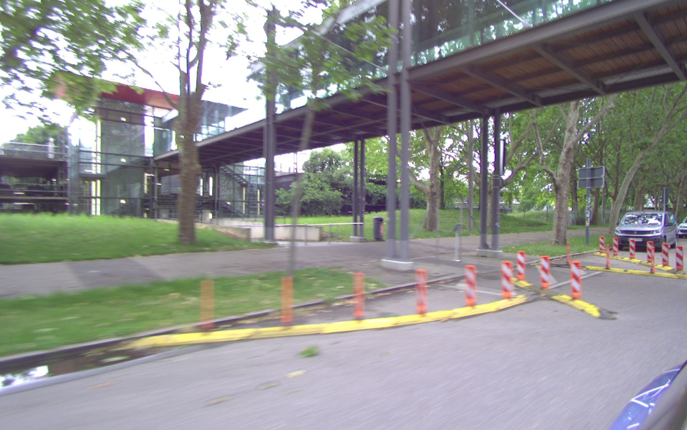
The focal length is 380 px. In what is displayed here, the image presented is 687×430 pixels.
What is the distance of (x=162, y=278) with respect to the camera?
7665mm

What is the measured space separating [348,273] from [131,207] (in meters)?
25.7

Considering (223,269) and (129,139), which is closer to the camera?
(223,269)

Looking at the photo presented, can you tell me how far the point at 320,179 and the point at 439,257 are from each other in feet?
88.0

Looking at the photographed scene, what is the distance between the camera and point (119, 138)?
2834cm

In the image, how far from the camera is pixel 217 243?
13575 millimetres

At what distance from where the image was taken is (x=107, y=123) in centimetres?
2784

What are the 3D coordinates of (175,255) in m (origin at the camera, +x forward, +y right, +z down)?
(11.33, -5.03, 1.17)

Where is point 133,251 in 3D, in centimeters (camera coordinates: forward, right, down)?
(1137, -631, 104)

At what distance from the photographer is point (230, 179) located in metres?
34.2

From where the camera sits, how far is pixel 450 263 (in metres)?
11.8

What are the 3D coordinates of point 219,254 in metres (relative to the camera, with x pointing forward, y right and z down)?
(11.72, -3.83, 1.19)

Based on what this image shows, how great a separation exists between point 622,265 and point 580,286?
4.75m

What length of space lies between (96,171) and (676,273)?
112ft

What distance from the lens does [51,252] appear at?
10.4 meters

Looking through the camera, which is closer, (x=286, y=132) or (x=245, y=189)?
(x=286, y=132)

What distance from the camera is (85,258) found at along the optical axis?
33.7 feet

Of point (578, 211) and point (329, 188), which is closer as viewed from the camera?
point (329, 188)

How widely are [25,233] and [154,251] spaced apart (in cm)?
483

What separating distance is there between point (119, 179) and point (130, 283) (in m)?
25.1

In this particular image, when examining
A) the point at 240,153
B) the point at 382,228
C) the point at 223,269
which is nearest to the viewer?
the point at 223,269

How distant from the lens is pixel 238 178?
34.7 m

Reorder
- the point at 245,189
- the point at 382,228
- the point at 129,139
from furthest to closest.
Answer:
the point at 245,189 → the point at 129,139 → the point at 382,228
